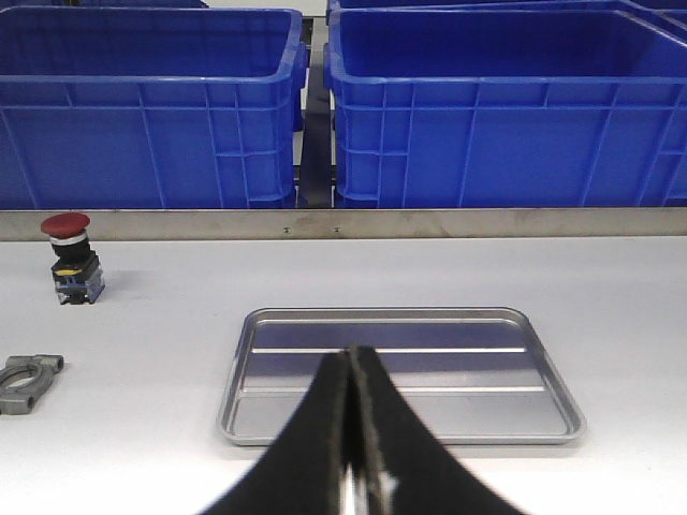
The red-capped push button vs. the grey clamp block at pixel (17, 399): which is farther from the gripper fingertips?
red-capped push button

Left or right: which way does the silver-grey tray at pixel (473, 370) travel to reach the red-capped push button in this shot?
left

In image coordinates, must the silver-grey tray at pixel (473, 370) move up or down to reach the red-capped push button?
up

